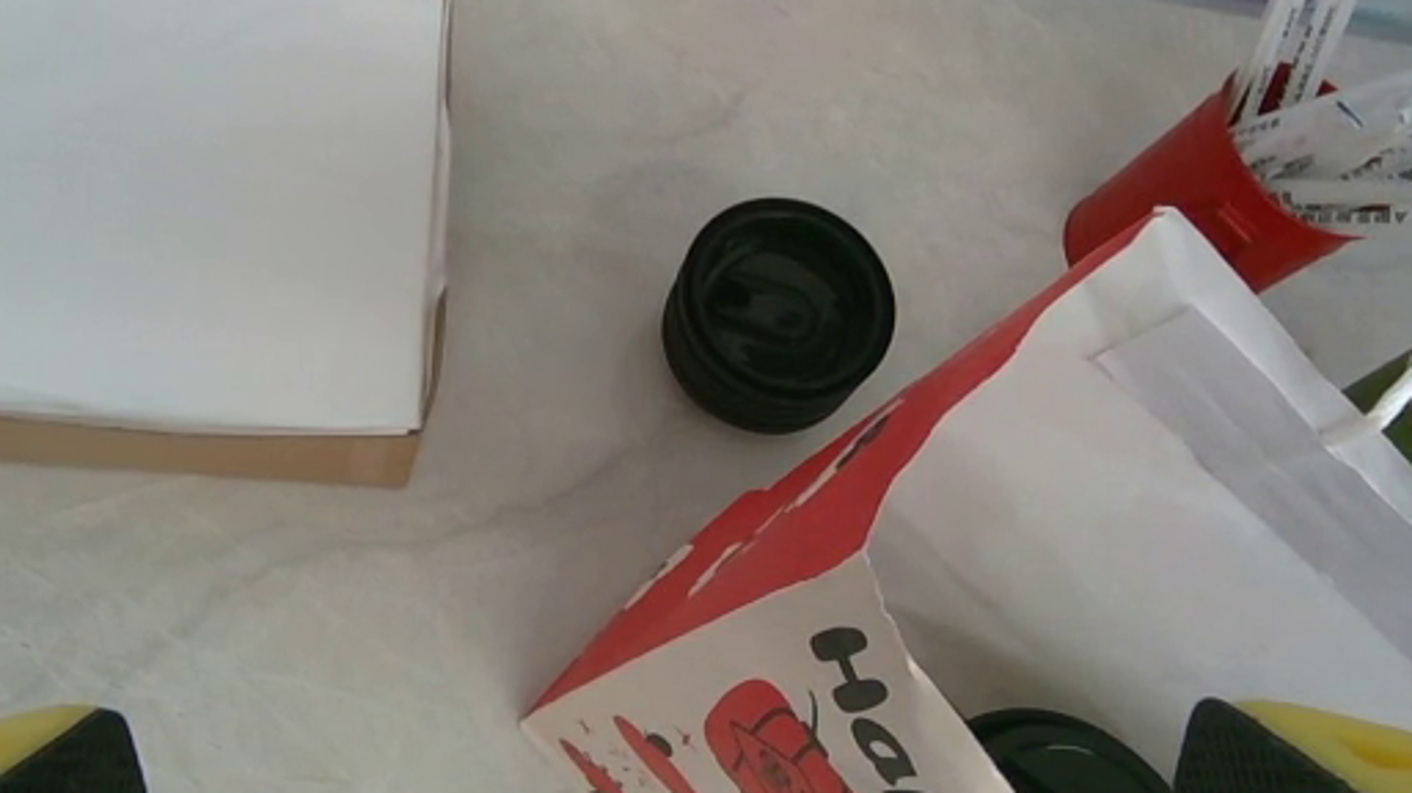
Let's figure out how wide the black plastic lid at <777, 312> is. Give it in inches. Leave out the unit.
3.8
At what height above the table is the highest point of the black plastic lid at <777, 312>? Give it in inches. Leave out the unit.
2.4
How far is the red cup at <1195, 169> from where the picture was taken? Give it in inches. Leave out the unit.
19.2
